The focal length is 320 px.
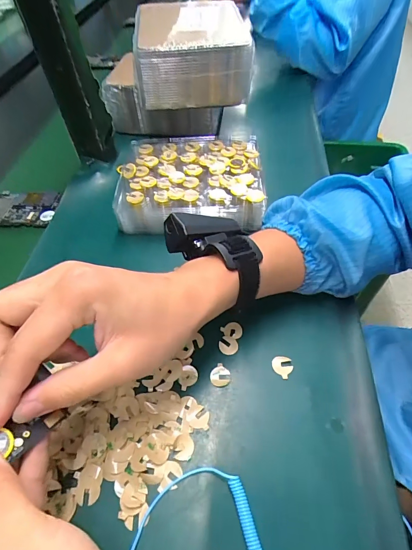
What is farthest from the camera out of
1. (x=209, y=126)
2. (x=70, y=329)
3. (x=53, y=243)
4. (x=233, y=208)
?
(x=209, y=126)

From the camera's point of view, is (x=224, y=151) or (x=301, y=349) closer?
(x=301, y=349)

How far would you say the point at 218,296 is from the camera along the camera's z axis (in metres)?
0.238

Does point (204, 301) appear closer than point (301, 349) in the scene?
Yes

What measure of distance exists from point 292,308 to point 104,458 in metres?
0.207

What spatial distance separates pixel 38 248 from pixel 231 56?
0.329 meters

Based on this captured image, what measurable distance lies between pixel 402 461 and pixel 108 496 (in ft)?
1.067

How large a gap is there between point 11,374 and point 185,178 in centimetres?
28.0

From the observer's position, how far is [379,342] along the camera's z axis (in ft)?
1.499

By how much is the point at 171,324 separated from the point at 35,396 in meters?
0.088

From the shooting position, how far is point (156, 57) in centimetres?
36.5

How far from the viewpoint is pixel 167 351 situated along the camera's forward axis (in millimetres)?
207

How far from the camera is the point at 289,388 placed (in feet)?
0.891

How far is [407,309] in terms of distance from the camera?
113.8 cm

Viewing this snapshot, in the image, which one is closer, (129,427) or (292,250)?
(129,427)

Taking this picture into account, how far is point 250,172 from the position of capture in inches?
15.30

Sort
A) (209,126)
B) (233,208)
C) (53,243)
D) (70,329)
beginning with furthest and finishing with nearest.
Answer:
(209,126) → (53,243) → (233,208) → (70,329)

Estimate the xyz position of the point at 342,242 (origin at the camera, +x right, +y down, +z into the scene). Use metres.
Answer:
(0.119, -0.029, 0.284)

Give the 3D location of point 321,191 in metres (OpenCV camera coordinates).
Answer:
(0.123, -0.088, 0.344)

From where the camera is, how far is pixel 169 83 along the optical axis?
0.397 metres

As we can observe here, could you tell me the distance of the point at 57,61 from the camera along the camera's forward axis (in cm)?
37.0

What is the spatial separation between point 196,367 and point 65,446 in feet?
0.383

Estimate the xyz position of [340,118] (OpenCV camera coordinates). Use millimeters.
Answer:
(327, -380, 785)
